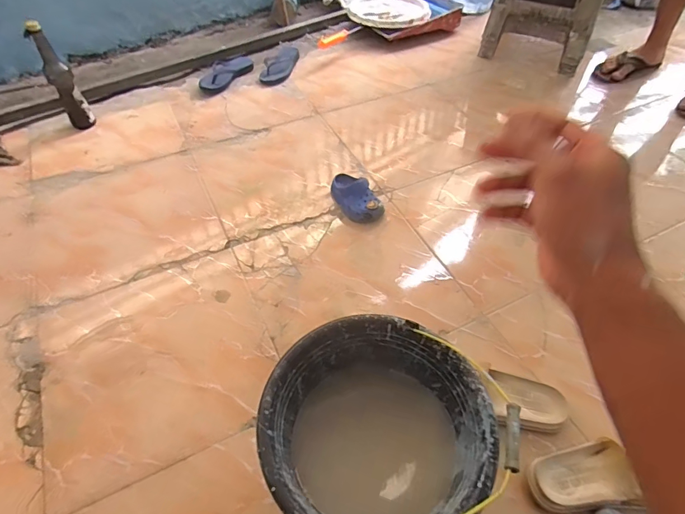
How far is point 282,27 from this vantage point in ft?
5.235

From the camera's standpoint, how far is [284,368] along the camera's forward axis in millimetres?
583

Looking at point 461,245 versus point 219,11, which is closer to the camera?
point 461,245

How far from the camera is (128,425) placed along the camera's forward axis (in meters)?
0.710

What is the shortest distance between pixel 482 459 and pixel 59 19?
5.717 ft

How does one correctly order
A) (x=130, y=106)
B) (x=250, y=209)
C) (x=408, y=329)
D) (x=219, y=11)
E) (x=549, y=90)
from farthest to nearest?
(x=219, y=11)
(x=549, y=90)
(x=130, y=106)
(x=250, y=209)
(x=408, y=329)

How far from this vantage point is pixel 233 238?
3.184 ft

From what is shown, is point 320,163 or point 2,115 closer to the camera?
point 320,163

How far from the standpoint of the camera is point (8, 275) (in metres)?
0.922

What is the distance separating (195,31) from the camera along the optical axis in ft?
5.391

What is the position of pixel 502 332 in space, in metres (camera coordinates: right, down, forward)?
(0.317, 0.151, 0.832)

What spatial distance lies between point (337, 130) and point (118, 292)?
70.9 centimetres

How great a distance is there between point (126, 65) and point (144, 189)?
2.427ft

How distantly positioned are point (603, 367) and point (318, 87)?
132.7 cm

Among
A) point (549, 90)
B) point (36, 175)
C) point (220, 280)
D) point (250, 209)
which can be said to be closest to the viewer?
point (220, 280)

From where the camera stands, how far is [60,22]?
4.560ft

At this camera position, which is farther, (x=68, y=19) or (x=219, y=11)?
(x=219, y=11)

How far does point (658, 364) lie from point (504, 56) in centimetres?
153.9

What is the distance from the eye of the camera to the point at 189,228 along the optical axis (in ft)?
3.215

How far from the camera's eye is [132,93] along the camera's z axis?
1386 mm

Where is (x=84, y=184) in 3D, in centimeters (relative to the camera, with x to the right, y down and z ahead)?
(-66.8, -18.7, 108.3)

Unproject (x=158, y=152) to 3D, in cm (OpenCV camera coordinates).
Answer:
(-51.5, -29.2, 117.3)

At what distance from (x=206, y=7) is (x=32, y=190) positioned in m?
1.000
